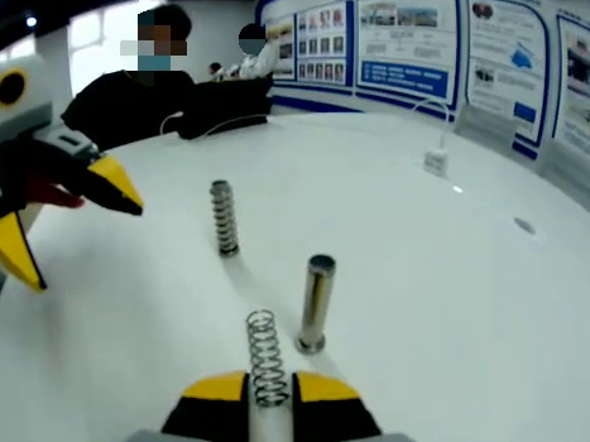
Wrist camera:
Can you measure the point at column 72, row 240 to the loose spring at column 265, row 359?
236 millimeters
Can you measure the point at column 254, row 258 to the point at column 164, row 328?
84 millimeters
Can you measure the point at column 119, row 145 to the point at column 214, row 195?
612 millimeters
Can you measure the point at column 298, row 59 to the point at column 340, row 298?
3835 millimeters
